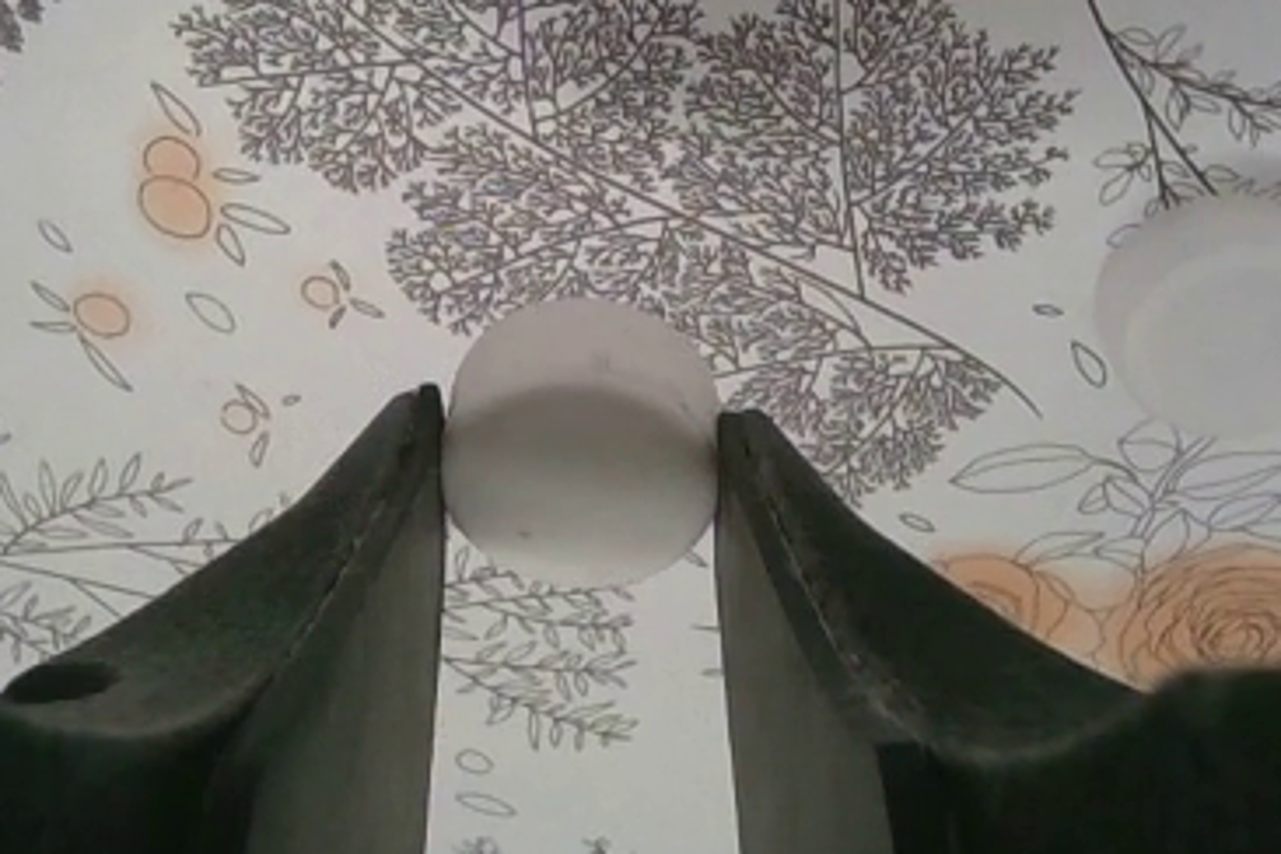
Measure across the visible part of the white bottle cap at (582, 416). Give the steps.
Real size: about 3.1 cm
Endpoints: (576, 586), (587, 299)
Apparent size = sqrt((587 - 576)^2 + (586 - 299)^2) = 287 px
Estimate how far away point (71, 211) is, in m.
0.204
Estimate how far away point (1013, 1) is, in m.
0.176
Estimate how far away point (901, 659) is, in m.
0.079
